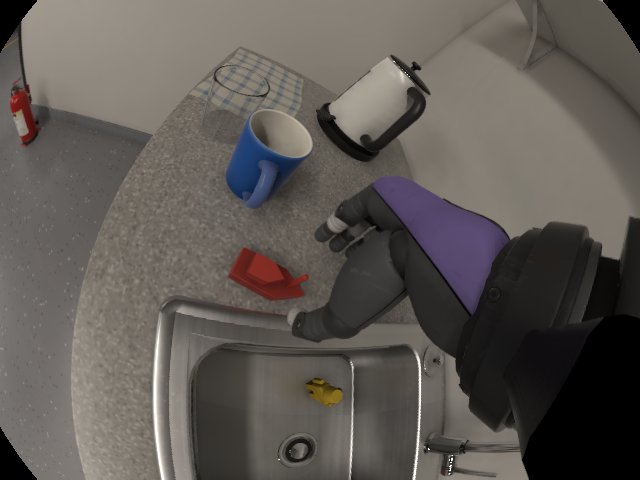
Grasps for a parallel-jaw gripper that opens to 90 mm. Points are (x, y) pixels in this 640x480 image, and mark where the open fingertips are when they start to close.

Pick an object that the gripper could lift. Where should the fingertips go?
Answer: [[238, 290], [304, 271]]

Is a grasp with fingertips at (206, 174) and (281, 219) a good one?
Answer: No

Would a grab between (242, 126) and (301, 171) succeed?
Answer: Yes

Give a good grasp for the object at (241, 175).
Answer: [[236, 130], [293, 180]]

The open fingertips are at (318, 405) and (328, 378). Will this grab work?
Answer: Yes

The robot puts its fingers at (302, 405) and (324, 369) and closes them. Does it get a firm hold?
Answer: No

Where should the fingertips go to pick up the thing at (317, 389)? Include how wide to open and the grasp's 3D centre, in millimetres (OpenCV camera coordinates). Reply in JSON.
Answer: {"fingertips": [[318, 406], [328, 375]], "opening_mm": 64, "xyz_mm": [7, 274, 341]}

